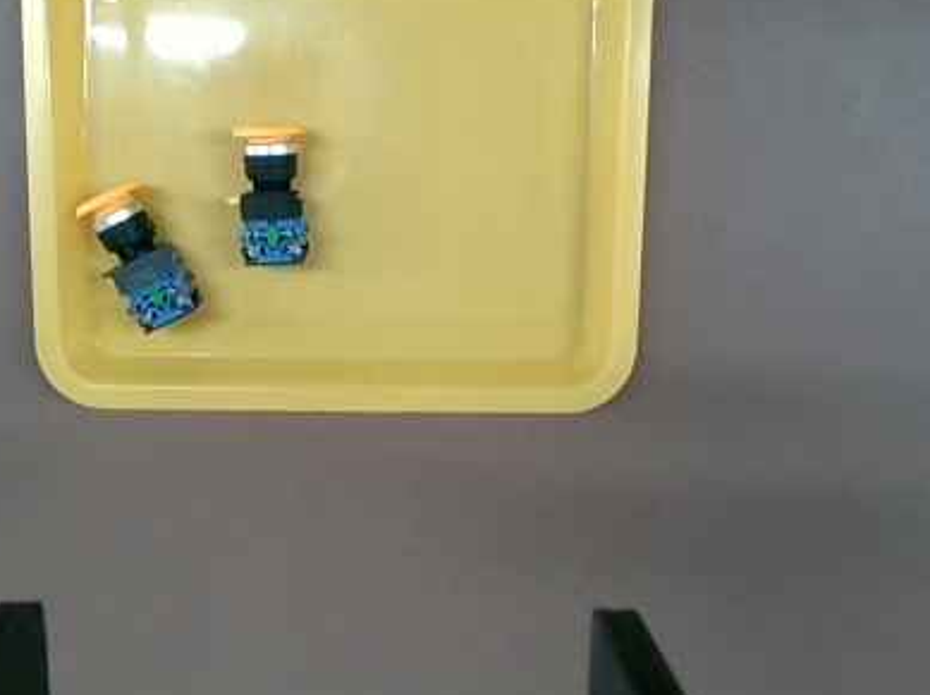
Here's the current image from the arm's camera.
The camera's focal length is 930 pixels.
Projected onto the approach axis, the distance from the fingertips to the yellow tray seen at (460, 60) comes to 0.376 m.
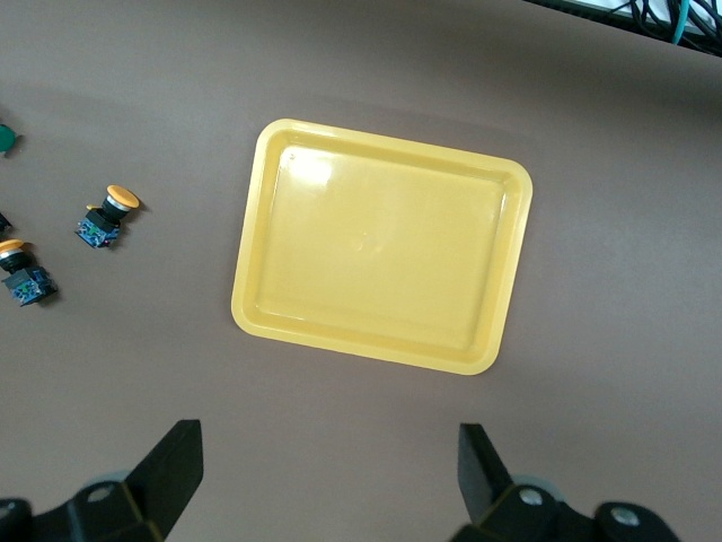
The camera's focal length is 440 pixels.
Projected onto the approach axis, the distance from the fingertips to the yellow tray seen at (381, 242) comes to 0.399 m.
